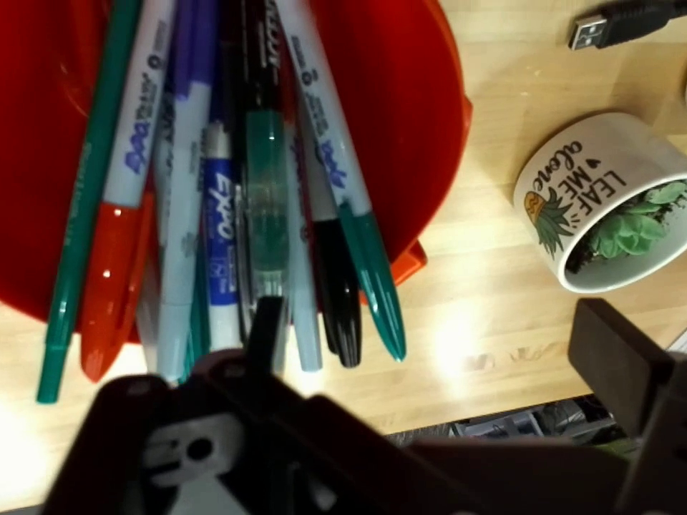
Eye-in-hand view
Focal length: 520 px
1. Pixel [513, 474] and the white succulent pot @ [562, 164]: which is further from the camera?
Options: pixel [513, 474] | the white succulent pot @ [562, 164]
the white succulent pot @ [562, 164]
2. Can you tell how much farther the camera is from pixel [547, 370] than from pixel [425, 459]?
Options: 708 millimetres | 410 millimetres
410 millimetres
3. Pixel [539, 315] is how far from the camera?
Options: 411 millimetres | 789 millimetres | 1516 millimetres | 2914 millimetres
411 millimetres
4. Give me the range from the camera to pixel [653, 290].
Options: 163 millimetres | 100 millimetres | 265 millimetres | 431 millimetres
431 millimetres
5. Measured from the camera, is pixel [675, 399] farther than pixel [499, 188]?
Options: No | Yes
No
